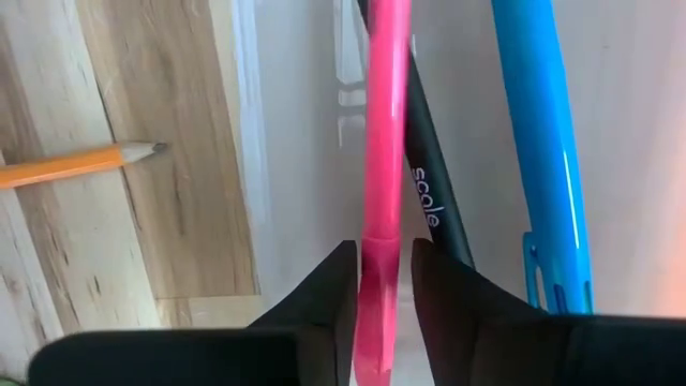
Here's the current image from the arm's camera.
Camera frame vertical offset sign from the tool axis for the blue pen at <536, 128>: up
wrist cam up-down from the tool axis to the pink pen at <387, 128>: 4 cm up
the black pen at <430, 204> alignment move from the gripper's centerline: 1 cm to the right and 2 cm up
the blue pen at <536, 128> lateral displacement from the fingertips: 4 cm to the right
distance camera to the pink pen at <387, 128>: 9 cm
